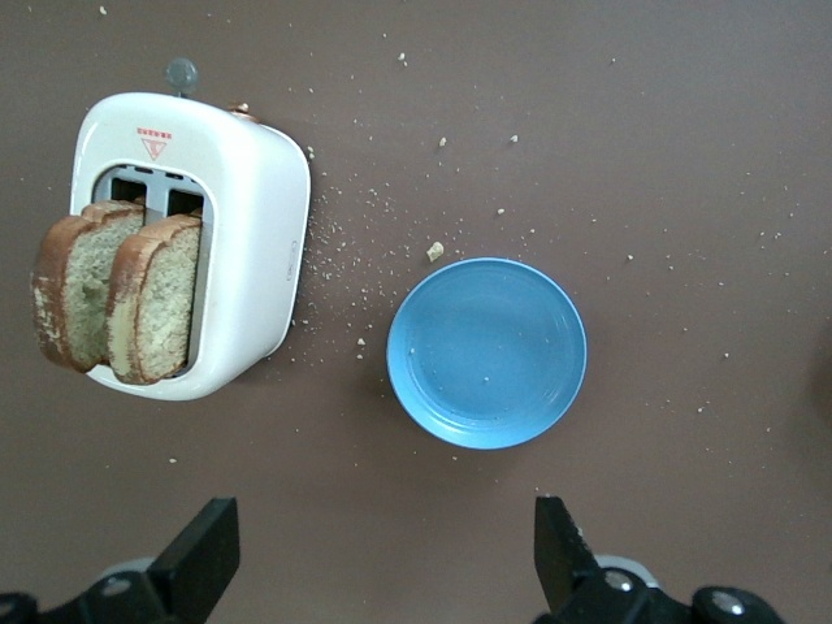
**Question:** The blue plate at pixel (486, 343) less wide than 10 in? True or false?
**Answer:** True

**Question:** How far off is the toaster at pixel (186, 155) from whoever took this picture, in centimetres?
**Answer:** 33.9 cm

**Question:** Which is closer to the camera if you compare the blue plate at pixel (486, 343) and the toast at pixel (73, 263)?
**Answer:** The toast

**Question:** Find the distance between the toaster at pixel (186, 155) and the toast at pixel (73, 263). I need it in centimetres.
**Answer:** 10.0 cm

